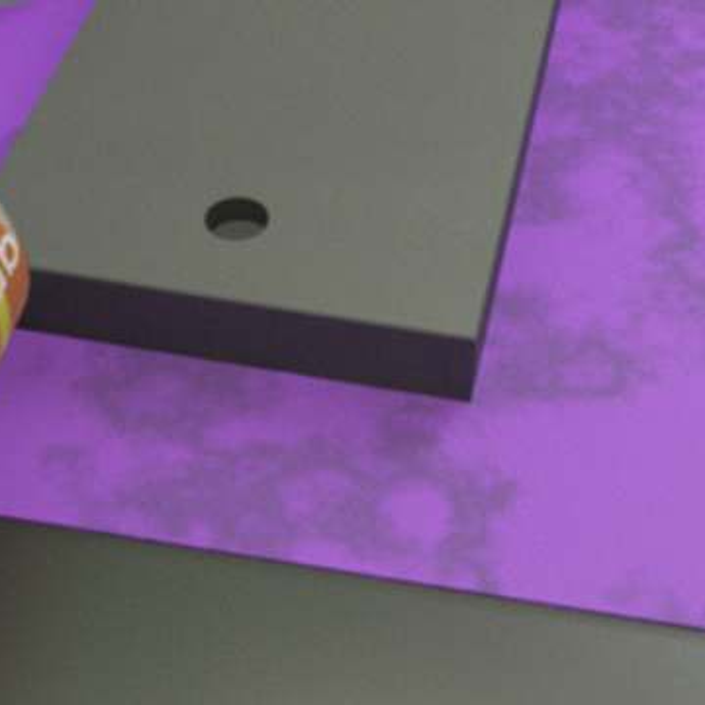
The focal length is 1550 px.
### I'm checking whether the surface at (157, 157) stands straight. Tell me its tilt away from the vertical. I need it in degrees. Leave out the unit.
90

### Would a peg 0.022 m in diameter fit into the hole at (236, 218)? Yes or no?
No

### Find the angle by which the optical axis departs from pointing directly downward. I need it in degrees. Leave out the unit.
42

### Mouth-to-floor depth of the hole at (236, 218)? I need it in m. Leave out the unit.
0.007

